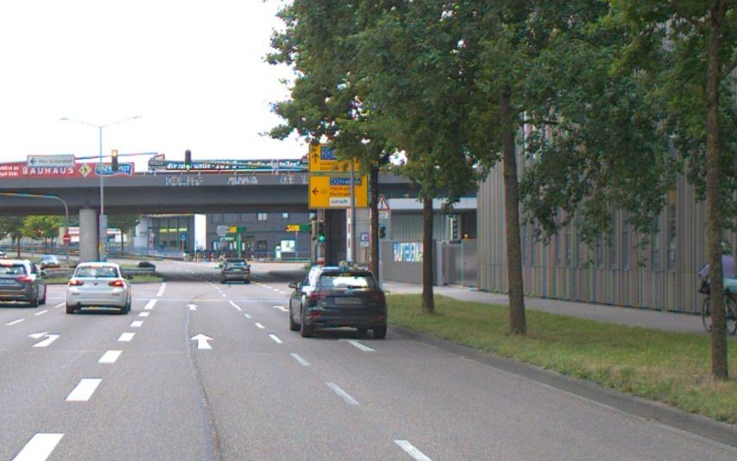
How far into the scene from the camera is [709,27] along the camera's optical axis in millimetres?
17371

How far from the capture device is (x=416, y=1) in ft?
80.7

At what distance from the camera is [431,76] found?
91.4 feet

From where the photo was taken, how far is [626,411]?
1533 cm

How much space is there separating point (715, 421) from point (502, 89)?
14.2m

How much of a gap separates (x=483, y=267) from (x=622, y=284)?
19.1 m

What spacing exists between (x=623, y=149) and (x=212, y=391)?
1022 cm

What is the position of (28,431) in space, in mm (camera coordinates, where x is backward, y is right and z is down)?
(-12363, -3056, 1720)

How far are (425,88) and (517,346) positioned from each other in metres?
4.59

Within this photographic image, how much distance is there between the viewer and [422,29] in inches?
967

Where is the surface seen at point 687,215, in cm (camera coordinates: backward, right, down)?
(-3743, 822, -36)

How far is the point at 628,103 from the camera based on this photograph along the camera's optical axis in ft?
76.5

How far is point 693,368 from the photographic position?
59.6 ft

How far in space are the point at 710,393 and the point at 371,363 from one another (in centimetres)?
761

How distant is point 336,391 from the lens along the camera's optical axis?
16994 millimetres

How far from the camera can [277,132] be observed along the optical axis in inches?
1759

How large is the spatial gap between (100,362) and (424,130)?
10088 mm

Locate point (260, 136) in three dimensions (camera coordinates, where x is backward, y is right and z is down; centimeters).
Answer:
(-4480, -346, -287)
